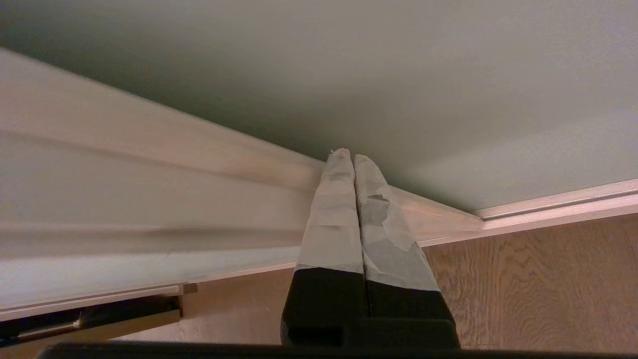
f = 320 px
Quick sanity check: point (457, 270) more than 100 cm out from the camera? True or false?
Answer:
false
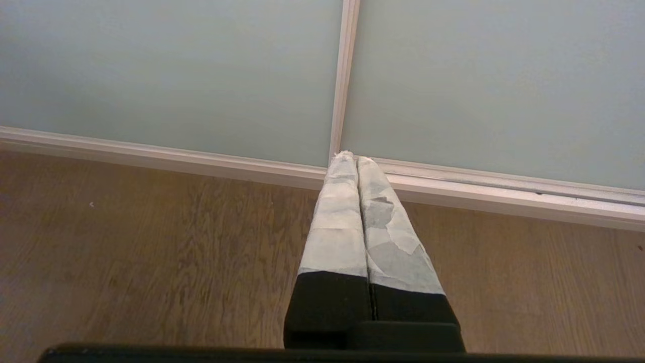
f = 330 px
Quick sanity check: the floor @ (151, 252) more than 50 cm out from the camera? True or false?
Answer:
true
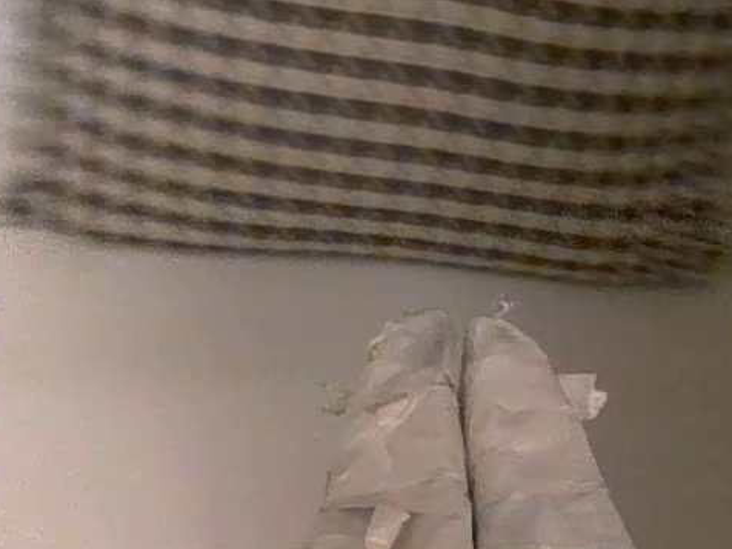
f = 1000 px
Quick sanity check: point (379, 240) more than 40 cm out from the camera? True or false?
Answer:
true
